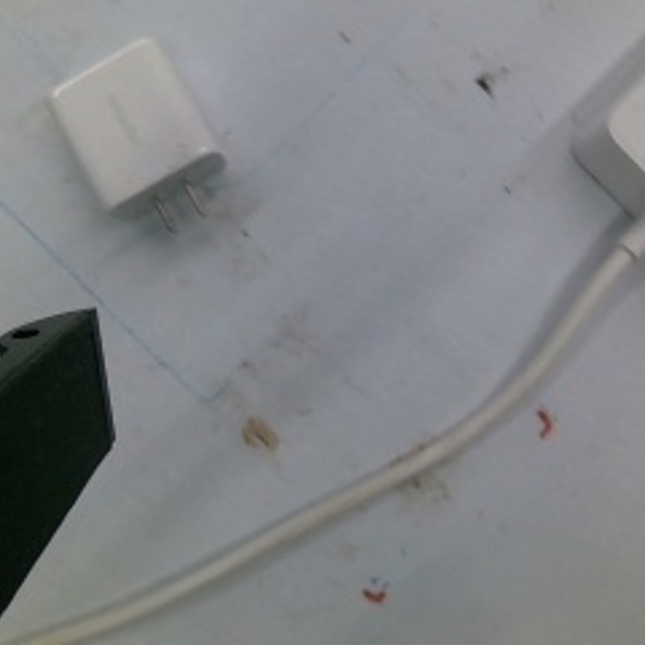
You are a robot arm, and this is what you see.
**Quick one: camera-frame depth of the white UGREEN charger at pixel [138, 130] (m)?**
0.220 m

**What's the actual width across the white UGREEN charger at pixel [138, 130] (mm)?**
47 mm

